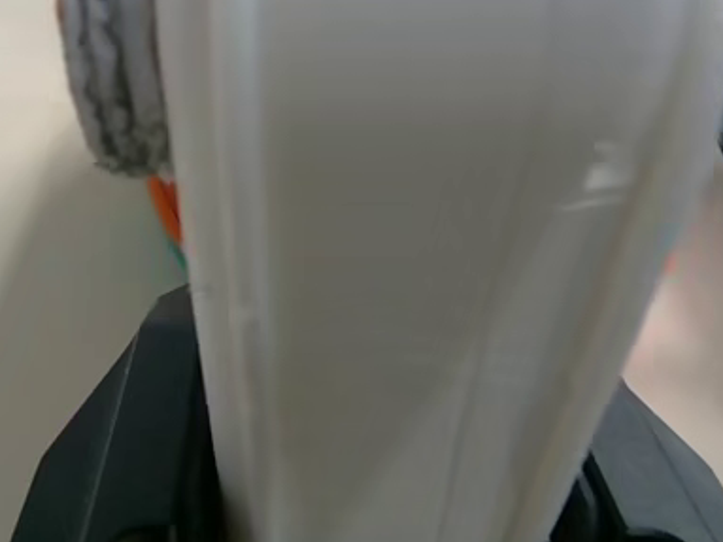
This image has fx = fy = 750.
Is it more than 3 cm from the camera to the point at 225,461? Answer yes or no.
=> Yes.
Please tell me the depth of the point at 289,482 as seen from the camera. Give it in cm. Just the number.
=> 6.1
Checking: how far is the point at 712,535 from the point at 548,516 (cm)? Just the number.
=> 1.3
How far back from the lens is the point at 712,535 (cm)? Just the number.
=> 6.2
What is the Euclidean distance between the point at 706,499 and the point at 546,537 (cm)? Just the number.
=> 1.3
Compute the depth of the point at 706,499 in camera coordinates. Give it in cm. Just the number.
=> 6.4
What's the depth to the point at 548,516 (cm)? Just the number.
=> 6.4
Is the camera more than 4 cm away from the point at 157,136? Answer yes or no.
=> Yes.
